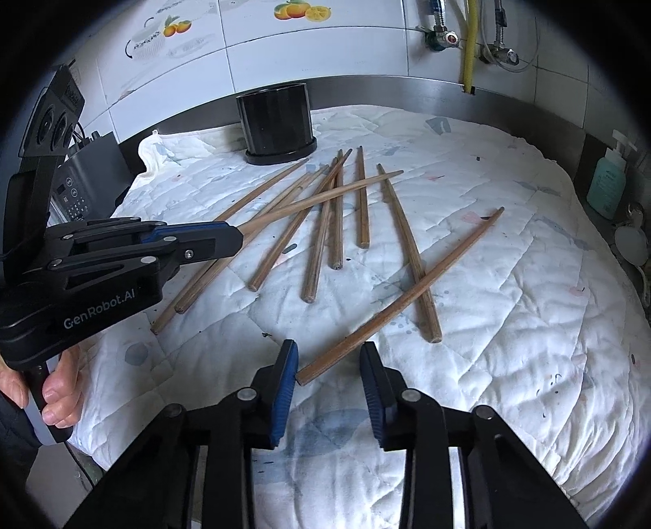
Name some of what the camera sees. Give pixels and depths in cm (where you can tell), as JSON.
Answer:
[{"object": "black appliance", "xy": [88, 179]}, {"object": "black cylindrical holder", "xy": [277, 122], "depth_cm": 28.4}, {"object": "teal soap bottle", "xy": [608, 183]}]

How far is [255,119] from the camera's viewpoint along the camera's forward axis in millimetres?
281

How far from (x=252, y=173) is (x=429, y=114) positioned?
0.346 m

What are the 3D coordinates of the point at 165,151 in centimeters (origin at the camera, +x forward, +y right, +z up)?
(39.3, -34.1, 27.2)

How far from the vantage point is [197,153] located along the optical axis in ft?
1.327

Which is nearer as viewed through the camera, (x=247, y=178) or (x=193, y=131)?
(x=247, y=178)

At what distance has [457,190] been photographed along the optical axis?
0.235 meters

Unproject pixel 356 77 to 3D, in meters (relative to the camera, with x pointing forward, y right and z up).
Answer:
(0.329, 0.051, 0.359)

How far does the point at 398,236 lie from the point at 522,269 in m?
0.107

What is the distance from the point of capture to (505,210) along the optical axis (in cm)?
20.4

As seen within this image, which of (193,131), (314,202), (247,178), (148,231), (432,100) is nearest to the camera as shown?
(148,231)

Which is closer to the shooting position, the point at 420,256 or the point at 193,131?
the point at 420,256

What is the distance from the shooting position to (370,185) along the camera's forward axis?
0.814ft

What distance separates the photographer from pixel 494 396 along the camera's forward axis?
9.8cm

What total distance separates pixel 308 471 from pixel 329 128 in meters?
0.470

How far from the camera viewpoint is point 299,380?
4.37 inches

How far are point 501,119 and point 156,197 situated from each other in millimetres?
678

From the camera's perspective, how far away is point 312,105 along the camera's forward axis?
371 millimetres
